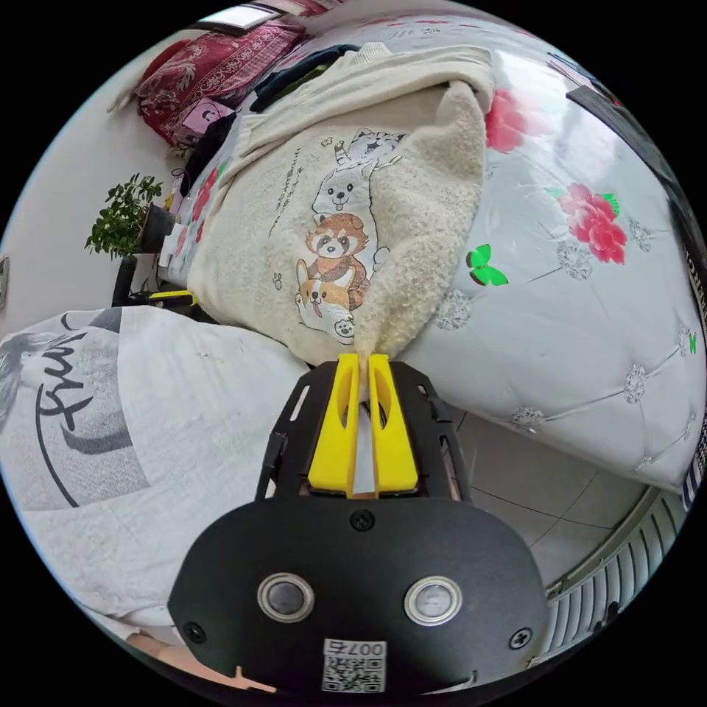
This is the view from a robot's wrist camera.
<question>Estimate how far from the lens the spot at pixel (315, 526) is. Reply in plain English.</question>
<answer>0.043 meters.</answer>
